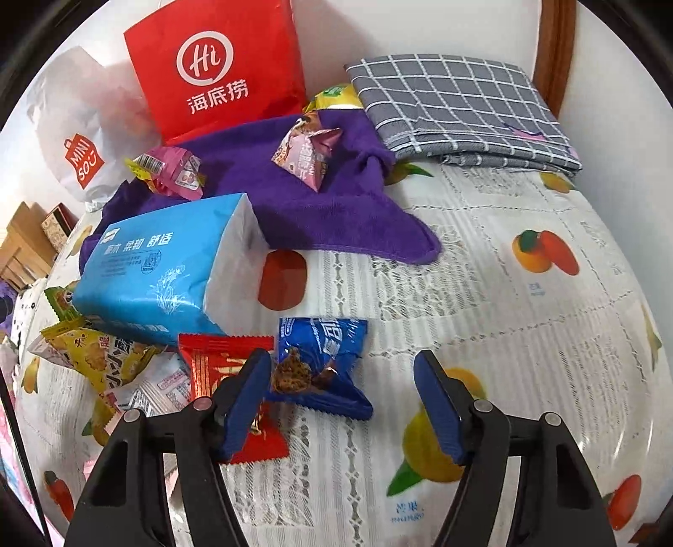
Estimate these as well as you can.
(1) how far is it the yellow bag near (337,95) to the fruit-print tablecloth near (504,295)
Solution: 0.326 m.
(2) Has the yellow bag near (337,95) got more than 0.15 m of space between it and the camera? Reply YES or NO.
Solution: YES.
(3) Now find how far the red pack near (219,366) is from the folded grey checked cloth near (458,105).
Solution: 0.393 m.
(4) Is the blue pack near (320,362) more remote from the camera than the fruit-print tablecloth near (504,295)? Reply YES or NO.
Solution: NO.
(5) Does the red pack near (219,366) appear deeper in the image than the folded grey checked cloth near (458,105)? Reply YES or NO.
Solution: NO.
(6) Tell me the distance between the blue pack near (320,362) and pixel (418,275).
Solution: 0.090 m.
